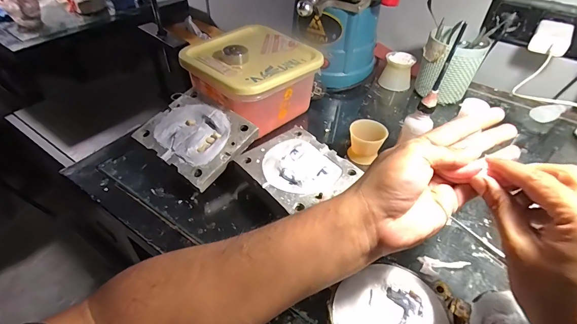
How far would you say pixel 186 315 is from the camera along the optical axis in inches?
9.65

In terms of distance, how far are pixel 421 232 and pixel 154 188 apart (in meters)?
0.324

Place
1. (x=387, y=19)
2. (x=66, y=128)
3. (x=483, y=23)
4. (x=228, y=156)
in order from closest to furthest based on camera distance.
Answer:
(x=228, y=156) < (x=483, y=23) < (x=387, y=19) < (x=66, y=128)

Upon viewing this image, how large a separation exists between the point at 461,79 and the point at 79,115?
1.123m

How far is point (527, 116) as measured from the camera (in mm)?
575

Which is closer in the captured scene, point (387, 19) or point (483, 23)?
point (483, 23)

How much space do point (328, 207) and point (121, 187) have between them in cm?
30.7

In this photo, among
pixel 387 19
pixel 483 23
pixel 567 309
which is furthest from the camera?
pixel 387 19

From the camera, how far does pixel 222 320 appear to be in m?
0.248

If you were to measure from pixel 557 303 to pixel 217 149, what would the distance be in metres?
0.349

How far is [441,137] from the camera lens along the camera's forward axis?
294 mm

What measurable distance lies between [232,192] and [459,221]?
0.298m

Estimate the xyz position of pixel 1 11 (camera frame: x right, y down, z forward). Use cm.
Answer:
(-72.3, -38.0, 80.7)

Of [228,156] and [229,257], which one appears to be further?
[228,156]

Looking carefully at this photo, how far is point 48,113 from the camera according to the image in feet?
3.140

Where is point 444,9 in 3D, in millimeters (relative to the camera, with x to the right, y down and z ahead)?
(315, -308, 647)

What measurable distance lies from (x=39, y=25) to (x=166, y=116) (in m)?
0.660

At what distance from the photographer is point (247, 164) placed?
0.402 m

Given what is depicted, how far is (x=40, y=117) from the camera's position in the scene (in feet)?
3.120

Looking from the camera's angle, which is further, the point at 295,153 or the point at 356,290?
the point at 295,153

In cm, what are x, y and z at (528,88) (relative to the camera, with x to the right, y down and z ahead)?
(46.9, -14.3, 62.7)

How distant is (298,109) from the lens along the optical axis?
1.713ft

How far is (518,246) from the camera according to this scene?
0.221 metres
